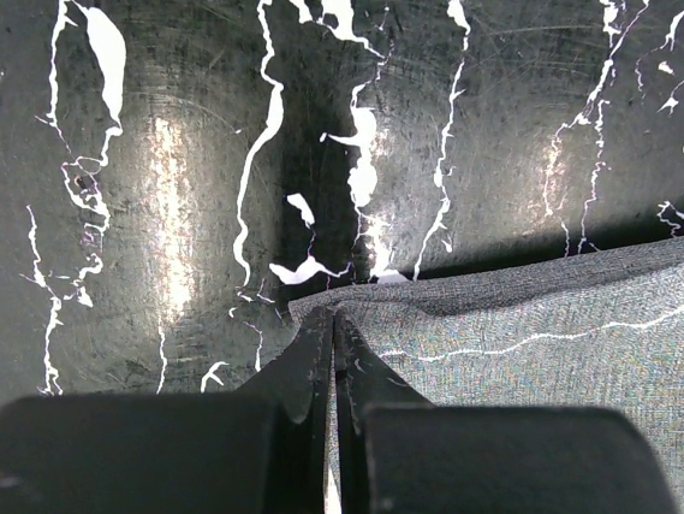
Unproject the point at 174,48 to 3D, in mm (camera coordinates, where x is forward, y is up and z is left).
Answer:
(122, 54, 44)

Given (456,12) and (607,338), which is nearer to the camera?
(456,12)

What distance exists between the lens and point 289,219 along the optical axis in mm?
142

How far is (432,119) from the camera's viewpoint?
13.5 centimetres

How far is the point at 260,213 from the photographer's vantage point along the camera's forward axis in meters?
0.140

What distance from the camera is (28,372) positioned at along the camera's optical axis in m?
0.153

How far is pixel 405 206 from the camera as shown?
0.144m

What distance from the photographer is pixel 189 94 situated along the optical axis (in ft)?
0.415

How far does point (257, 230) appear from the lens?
142mm

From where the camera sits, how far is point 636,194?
0.492 feet

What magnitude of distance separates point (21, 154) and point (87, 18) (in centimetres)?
4.1

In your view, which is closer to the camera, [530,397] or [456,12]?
[456,12]

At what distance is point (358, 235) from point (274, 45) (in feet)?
0.192

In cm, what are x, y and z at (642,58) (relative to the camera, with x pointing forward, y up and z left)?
(13.4, 5.7, -8.7)

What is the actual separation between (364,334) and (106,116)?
3.91 inches

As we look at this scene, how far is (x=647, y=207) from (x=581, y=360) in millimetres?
58

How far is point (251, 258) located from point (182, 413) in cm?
11.3

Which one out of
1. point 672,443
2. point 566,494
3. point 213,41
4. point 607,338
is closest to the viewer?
point 566,494

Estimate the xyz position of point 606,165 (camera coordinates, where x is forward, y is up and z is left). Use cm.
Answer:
(14.5, 2.9, -8.3)

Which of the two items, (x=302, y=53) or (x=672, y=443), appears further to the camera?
(x=672, y=443)

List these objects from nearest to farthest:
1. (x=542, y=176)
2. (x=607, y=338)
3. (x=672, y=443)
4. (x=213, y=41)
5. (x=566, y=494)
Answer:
(x=566, y=494) → (x=213, y=41) → (x=542, y=176) → (x=607, y=338) → (x=672, y=443)

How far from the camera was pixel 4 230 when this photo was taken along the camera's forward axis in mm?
135
